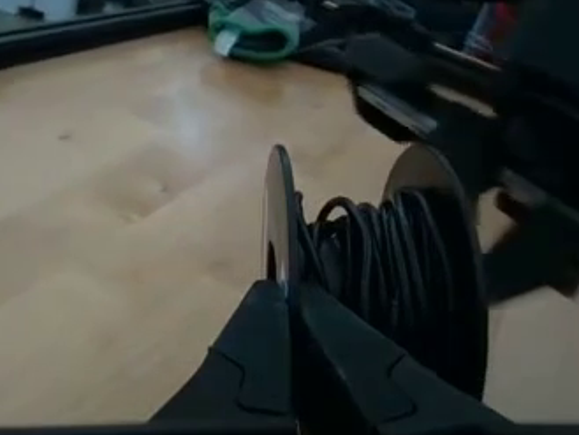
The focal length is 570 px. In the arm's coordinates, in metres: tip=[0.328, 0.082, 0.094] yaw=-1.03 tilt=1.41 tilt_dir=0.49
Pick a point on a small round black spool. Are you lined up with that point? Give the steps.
Small round black spool: at (280, 201)
Spot straight below the gripper: (295, 308)
Gap right in the picture ≈ -0.004 m
Gap up in the picture ≈ 0.022 m
Picture right, in the arm's axes = (cos(yaw), sin(yaw)) = (cos(-1.03), sin(-1.03)) = (0.515, -0.857)
Picture up, in the arm's axes = (-sin(yaw), cos(yaw)) = (0.857, 0.515)
Move = gap right · picture right + gap up · picture up = -0.004 · (0.515, -0.857) + 0.022 · (0.857, 0.515) = (0.017, 0.015) m
New position = tip + move = (0.328, 0.082) + (0.017, 0.015) = (0.345, 0.097) m
Distance to move = √(0.017² + 0.015²) = 0.023 m
Lined up (within 0.02 m)? 0.023 ≥ 0.02, so no
